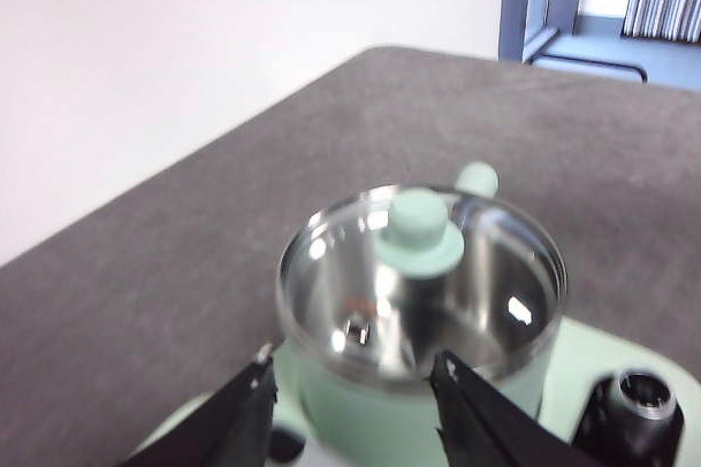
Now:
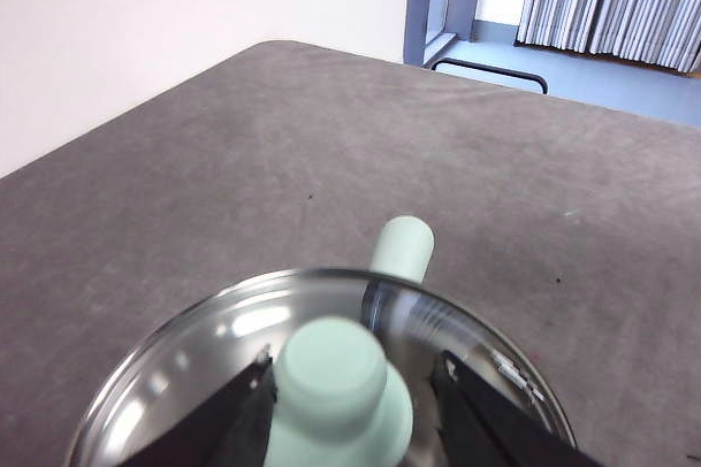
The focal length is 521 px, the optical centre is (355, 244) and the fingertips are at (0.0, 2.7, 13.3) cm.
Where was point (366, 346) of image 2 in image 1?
[436, 202]
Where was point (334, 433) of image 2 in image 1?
[416, 243]
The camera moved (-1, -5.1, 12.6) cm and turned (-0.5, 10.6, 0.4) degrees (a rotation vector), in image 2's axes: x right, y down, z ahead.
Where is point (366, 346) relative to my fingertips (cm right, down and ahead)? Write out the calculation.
Same point in image 1: (436, 202)
Lens distortion: small
Corrected for the turn = (436, 202) rotated by (0.5, -10.6, -0.4) degrees = (339, 198)
Disparity in y = 198 - 346 = -148 px
Pixels from centre = 198 - 244 = -46 px
Depth = (focal length × move down - pixels from centre × move ahead) / disparity = (521 × (-5.1) - (-46) × 12.6) / (-148) = (-2657.1 - (-579.6)) / (-148) = -2077.5 / (-148) = 14.0 cm
Right of the camera = (x - centre x) × depth / focal length = (366 - 355) × 14.0 / 521 = 0.3 cm
Down from the camera = (y - centre y) × depth / focal length = (346 - 244) × 14.0 / 521 = 2.7 cm
From the fingertips = (right, down, depth) - fingertips = (0.3, 2.7, 14.0) - (0.0, 2.7, 13.3) = (0.3, 0.0, 0.7) cm
Between the fingers? maybe
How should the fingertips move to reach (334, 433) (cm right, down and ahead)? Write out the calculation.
Same point in image 1: (416, 243)
Lens distortion: small
Corrected for the turn = (416, 243) rotated by (0.5, -10.6, -0.4) degrees = (319, 238)
Disparity in y = 238 - 433 = -195 px
Pixels from centre = 238 - 244 = -6 px
Depth = (focal length × move down - pixels from centre × move ahead) / disparity = (521 × (-5.1) - (-6) × 12.6) / (-195) = (-2657.1 - (-75.6)) / (-195) = -2581.5 / (-195) = 13.2 cm
Right of the camera = (x - centre x) × depth / focal length = (334 - 355) × 13.2 / 521 = -0.5 cm
Down from the camera = (y - centre y) × depth / focal length = (433 - 244) × 13.2 / 521 = 4.8 cm
From the fingertips = (right, down, depth) - fingertips = (-0.5, 4.8, 13.2) - (0.0, 2.7, 13.3) = (-0.5, 2.1, -0.1) cm
Between the fingers? no
